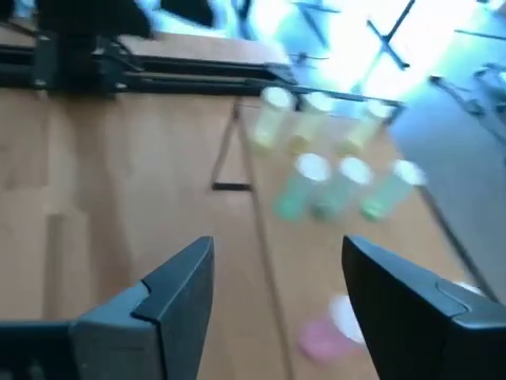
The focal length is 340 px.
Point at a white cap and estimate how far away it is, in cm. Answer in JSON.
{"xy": [313, 168], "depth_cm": 27.9}
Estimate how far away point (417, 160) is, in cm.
207.1
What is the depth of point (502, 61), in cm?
337.7
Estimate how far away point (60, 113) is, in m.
0.480
